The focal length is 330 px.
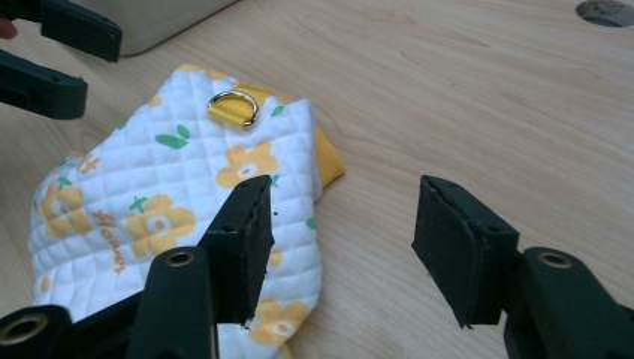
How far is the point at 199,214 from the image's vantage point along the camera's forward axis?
136mm

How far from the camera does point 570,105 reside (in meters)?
0.229

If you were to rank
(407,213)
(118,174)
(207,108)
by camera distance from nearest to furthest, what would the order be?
(118,174), (207,108), (407,213)

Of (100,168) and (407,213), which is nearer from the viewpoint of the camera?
(100,168)

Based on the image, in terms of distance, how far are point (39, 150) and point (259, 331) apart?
0.242 meters

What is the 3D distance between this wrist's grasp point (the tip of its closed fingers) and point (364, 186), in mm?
95

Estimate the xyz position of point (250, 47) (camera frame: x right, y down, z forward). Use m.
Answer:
(-0.063, -0.128, 0.312)

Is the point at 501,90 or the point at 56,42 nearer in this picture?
the point at 501,90

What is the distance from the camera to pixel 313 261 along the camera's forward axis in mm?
142

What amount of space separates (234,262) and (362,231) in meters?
0.126

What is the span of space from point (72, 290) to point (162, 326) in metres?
0.122

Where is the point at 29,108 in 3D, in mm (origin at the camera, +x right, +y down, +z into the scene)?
(-133, -33, 150)

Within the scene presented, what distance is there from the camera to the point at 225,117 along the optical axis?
0.156 metres

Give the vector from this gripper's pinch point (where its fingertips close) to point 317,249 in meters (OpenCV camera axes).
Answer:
(-0.008, 0.023, 0.034)

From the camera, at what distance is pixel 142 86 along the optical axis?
29.1 cm

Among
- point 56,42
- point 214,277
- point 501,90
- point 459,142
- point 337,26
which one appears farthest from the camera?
point 56,42

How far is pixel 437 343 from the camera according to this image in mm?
150

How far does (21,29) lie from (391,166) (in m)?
0.455

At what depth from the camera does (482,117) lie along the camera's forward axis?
230mm

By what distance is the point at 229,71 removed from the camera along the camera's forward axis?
0.958 feet

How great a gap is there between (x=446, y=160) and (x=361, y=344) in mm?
125

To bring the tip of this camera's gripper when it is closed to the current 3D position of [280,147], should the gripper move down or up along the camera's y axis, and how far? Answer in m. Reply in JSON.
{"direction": "up", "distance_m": 0.024}

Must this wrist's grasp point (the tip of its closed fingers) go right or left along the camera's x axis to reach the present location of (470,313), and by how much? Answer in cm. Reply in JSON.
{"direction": "right", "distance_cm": 2.6}

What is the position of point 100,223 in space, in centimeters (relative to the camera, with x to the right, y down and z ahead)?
(-9.2, 1.8, 13.8)

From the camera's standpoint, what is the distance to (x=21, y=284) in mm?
186

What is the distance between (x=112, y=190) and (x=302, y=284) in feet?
0.294

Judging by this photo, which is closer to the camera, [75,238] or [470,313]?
[470,313]
